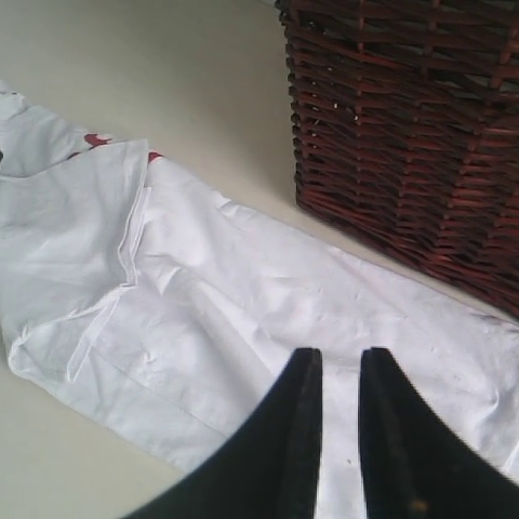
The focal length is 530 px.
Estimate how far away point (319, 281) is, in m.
0.475
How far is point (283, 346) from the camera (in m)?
0.440
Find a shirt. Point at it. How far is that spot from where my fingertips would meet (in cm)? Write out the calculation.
Where the fingertips would meet: pixel (345, 387), depth ≈ 12.0 cm
Shirt: pixel (211, 281), depth ≈ 46.9 cm
Ahead = object depth - fingertip depth = 46.9 - 12.0 = 34.9 cm
Right of the fingertips ≈ -11.4 cm
Down from the fingertips ≈ 0.5 cm
Distance = √(ahead² + right² + down²) = √(34.9² + (-11.4)² + 0.5²) = 36.7 cm
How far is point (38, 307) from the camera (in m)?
0.449
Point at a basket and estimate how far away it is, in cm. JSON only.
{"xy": [492, 141], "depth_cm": 32.0}
